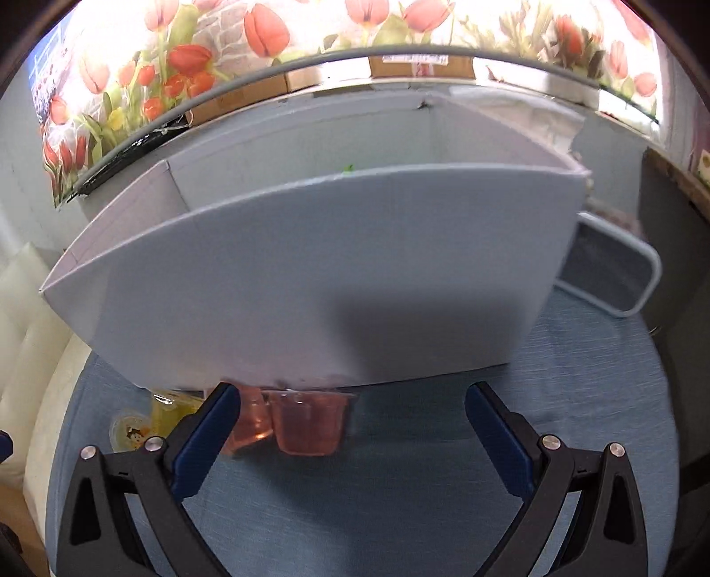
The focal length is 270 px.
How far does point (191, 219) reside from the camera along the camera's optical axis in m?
0.066

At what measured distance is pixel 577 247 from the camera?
0.609 feet

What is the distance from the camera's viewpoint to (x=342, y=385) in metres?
0.149

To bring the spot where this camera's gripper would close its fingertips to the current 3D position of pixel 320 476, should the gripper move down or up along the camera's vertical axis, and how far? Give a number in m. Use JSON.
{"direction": "down", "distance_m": 0.052}

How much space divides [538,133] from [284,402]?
288 mm

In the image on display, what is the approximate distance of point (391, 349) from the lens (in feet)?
0.396

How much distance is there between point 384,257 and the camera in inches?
3.17

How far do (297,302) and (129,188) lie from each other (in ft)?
0.756

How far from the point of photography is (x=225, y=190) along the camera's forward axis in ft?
0.820

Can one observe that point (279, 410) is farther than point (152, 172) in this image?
No

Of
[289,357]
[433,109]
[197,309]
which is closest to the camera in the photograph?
[197,309]

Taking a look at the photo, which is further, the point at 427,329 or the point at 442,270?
the point at 427,329

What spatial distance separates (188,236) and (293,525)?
13.9cm

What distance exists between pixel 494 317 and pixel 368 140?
0.663 feet

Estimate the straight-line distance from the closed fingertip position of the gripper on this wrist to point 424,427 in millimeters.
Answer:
47

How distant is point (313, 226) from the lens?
0.234ft

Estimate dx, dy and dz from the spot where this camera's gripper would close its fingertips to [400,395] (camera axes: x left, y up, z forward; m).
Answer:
(-0.027, -0.013, 0.016)

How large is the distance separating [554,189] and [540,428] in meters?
0.125

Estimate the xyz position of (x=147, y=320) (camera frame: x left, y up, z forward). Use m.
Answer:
(0.090, -0.006, 0.098)

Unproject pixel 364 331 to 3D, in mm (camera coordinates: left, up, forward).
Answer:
(-6, -10, 109)

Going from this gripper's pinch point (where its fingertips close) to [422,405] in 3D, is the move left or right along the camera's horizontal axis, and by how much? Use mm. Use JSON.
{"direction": "right", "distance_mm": 38}

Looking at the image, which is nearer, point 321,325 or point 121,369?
point 321,325

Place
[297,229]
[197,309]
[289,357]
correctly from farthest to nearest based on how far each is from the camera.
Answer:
[289,357] > [197,309] > [297,229]

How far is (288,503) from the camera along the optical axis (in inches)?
4.46

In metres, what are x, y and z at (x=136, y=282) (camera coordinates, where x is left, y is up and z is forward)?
(0.082, 0.009, 0.081)

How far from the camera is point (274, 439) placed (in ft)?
0.454

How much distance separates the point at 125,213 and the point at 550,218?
29.1cm
